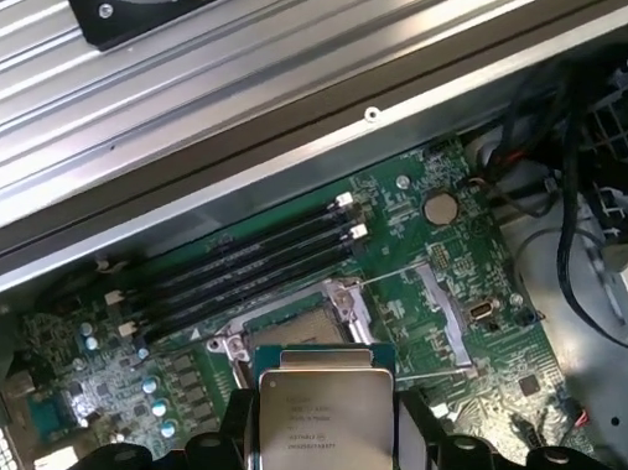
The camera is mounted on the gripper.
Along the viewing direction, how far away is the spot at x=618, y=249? 24.7 cm.
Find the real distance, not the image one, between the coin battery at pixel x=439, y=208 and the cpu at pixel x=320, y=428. 19.9 cm.
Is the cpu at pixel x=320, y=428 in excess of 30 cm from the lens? No.
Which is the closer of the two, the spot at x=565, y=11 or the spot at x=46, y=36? The spot at x=565, y=11.
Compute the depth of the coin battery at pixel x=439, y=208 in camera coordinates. 30.5 cm.
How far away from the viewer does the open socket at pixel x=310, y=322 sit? 29.6 cm.
